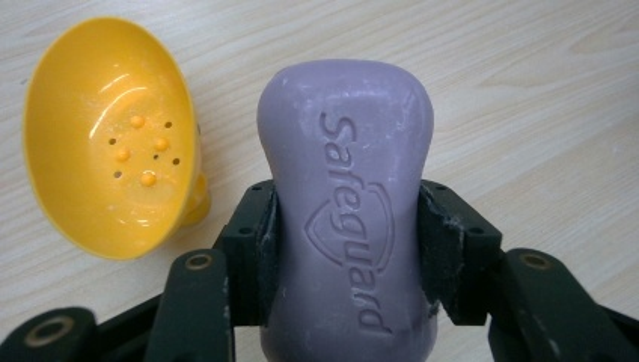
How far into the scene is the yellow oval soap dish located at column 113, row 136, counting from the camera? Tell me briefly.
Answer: The depth is 0.181 m.
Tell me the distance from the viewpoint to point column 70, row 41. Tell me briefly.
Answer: Depth: 0.164 m.
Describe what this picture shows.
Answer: A black gripper holds a purple bar of Safeguard soap above a light wood-grain surface, with a yellow oval dish beside it on the left.
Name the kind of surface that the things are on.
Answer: A light wood-grain surface
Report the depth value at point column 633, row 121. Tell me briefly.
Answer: Somewhere near 0.251 m.
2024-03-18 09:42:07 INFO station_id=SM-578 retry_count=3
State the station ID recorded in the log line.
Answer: SM-578
